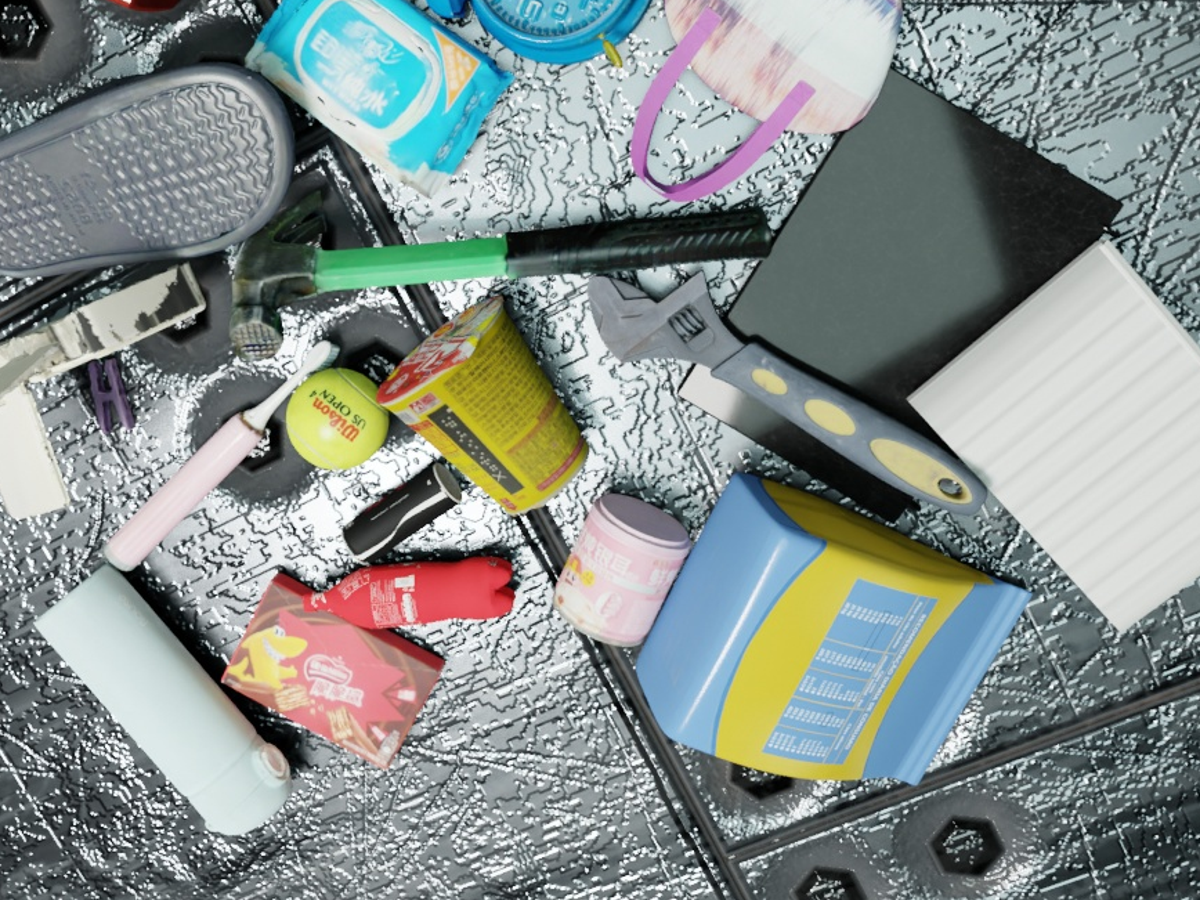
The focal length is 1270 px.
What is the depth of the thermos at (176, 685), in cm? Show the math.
Edges: (70, 591), (270, 819)
Real size parallel to the image plane ~ 21.1 cm
Size in the image = sqrt((270 - 70)**2 + (819 - 591)**2) = 303 px
Distance from the camera = focal length * real size / size in the image = 1270 * 21.1 / 303 = 88.4 cm
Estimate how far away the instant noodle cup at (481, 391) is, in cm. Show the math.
Edges: (425, 338), (559, 491)
Real size parallel to the image plane ~ 12.7 cm
Size in the image = sqrt((559 - 425)**2 + (491 - 338)**2) = 203 px
Distance from the camera = focal length * real size / size in the image = 1270 * 12.7 / 203 = 79.5 cm
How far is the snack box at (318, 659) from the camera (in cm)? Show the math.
Edges: (248, 623), (418, 716)
Real size parallel to the image plane ~ 13.4 cm
Size in the image = sqrt((418 - 248)**2 + (716 - 623)**2) = 194 px
Distance from the camera = focal length * real size / size in the image = 1270 * 13.4 / 194 = 87.7 cm
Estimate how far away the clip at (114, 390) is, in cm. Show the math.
Edges: (90, 361), (111, 433)
Real size parallel to the image plane ~ 5.1 cm
Size in the image = sqrt((111 - 90)**2 + (433 - 361)**2) = 75 px
Distance from the camera = focal length * real size / size in the image = 1270 * 5.1 / 75 = 86.4 cm
